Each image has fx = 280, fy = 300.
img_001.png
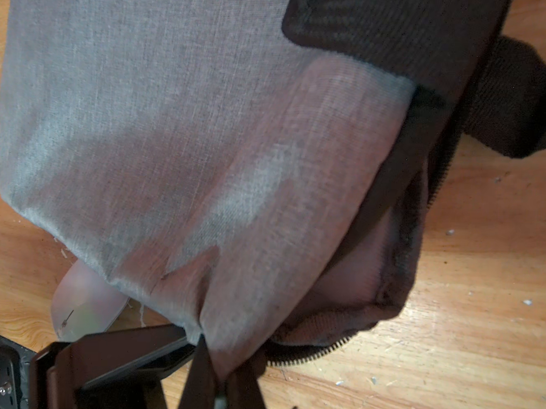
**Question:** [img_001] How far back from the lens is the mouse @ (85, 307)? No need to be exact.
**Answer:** 195 mm

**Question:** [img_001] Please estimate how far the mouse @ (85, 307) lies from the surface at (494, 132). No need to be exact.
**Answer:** 264 mm

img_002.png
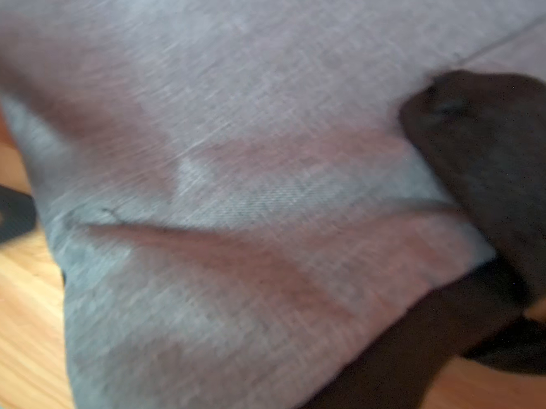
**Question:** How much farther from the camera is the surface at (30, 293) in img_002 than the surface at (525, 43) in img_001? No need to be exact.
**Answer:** 22 mm

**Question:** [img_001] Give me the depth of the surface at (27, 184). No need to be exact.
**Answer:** 180 mm

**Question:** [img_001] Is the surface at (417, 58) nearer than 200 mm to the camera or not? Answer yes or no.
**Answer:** yes

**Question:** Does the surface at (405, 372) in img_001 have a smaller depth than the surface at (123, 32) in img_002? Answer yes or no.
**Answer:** no

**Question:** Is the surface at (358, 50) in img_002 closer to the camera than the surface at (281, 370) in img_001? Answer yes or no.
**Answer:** yes

